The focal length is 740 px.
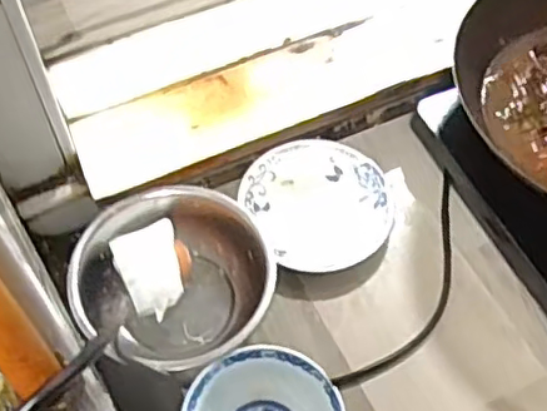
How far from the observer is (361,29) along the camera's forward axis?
0.782 m

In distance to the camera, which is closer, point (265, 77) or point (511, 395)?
point (511, 395)

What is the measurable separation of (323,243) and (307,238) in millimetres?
17

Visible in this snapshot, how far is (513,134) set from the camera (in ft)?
2.274

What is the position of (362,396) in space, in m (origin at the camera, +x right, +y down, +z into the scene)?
(0.077, 0.166, 0.643)

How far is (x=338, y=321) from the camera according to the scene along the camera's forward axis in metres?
0.689

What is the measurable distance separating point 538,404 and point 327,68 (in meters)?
0.377

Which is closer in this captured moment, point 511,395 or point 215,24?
point 511,395

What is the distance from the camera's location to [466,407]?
645mm

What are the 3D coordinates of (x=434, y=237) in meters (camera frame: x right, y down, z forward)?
(0.159, 0.032, 0.733)

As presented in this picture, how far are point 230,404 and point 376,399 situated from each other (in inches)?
5.00

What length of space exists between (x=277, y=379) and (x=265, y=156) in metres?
0.246

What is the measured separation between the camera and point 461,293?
0.703m

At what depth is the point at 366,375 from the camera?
0.655 meters

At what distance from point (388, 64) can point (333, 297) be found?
0.245 metres

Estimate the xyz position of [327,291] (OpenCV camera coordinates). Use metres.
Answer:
(0.052, 0.082, 0.709)

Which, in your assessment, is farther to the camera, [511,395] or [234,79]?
[234,79]

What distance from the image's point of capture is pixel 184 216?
712 mm

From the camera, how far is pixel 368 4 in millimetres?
805

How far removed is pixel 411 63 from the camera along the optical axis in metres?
0.757

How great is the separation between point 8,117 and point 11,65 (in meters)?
0.060
